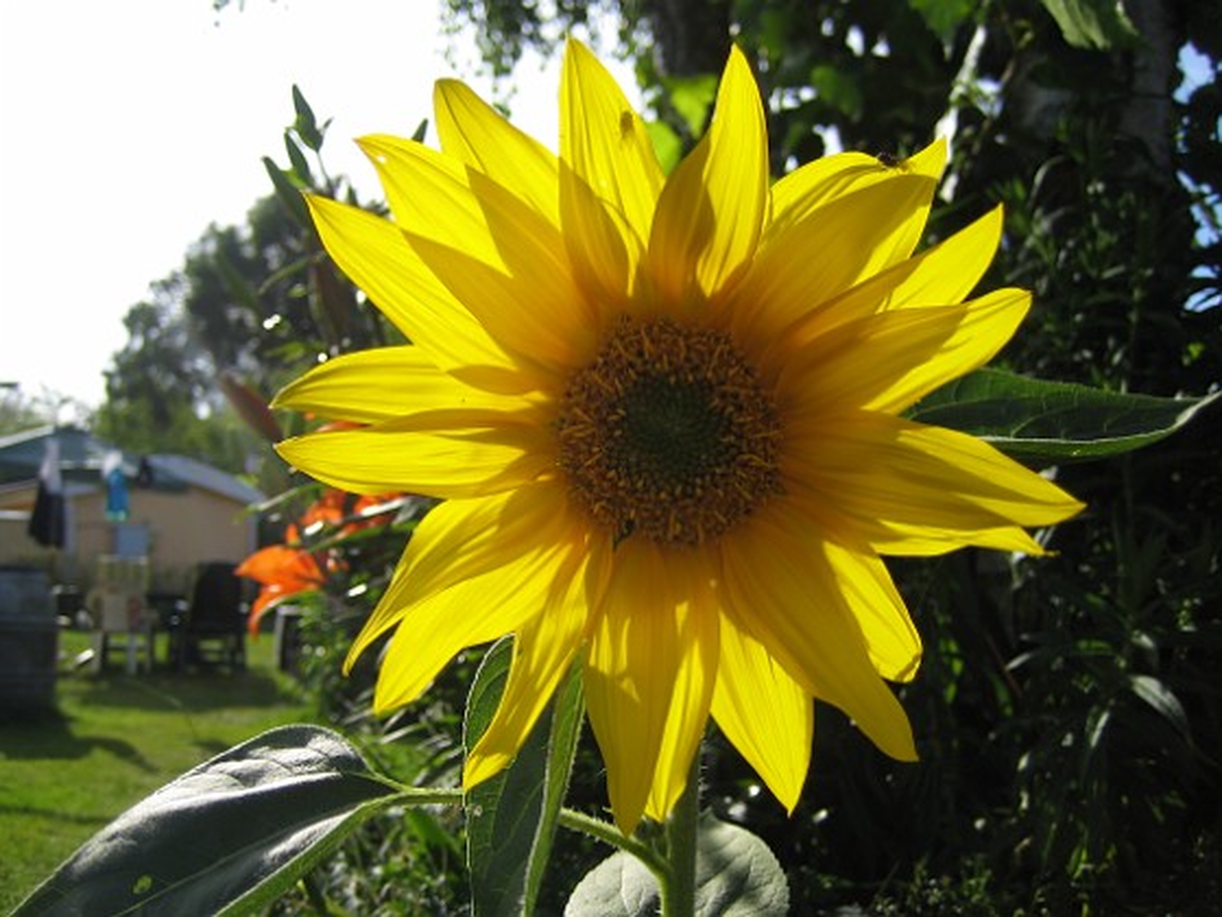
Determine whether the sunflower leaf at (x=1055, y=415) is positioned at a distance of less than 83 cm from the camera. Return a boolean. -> True
